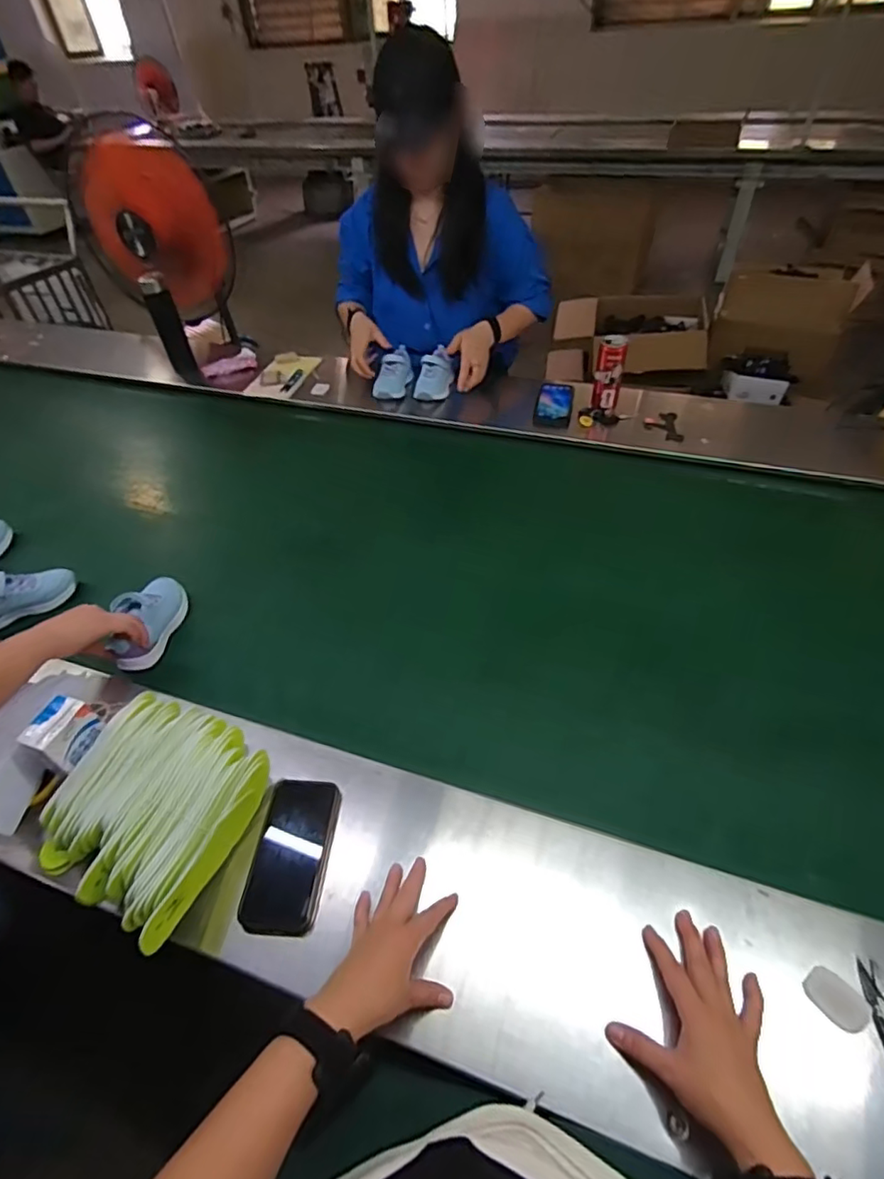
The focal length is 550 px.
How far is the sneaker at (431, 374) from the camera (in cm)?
128.4
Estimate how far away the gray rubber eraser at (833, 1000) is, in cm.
49.5
